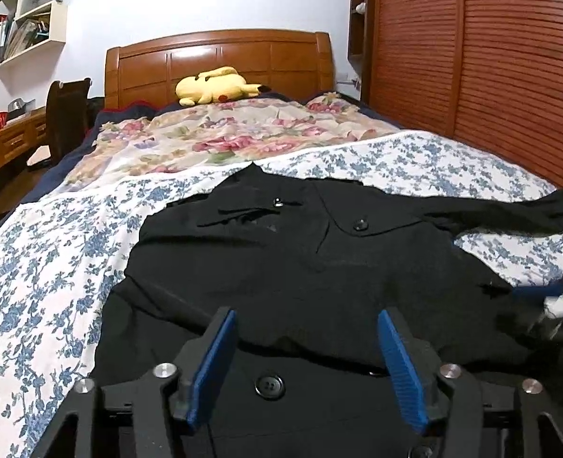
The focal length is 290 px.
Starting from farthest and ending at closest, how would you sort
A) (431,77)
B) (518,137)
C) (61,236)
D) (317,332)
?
(431,77), (518,137), (61,236), (317,332)

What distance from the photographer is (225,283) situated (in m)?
0.321

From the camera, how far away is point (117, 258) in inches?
14.59

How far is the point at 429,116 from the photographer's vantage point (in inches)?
43.15

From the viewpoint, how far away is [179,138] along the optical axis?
41.33 inches

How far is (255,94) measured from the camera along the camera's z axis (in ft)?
4.943

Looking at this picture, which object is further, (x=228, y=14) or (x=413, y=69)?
(x=228, y=14)

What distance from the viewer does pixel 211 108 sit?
4.640 feet

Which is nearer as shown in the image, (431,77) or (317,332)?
(317,332)

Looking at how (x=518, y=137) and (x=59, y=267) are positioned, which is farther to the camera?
(x=518, y=137)

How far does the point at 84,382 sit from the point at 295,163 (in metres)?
0.653

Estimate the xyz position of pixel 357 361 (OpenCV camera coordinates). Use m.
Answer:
(0.063, 0.112, 0.223)

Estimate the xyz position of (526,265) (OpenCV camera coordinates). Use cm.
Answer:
(37.5, 5.2, 33.0)

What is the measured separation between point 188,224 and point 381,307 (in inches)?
11.95

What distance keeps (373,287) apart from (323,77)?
1.804m

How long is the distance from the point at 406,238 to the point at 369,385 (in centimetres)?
23.6

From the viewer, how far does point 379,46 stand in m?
1.338

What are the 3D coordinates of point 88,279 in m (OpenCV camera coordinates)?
(-0.262, 0.064, 0.327)

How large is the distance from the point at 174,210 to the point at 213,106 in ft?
3.796

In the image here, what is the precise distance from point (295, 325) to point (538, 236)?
0.474 m

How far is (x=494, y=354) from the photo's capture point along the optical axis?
19.8cm

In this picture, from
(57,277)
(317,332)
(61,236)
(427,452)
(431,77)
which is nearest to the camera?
(427,452)

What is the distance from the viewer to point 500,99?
0.706m
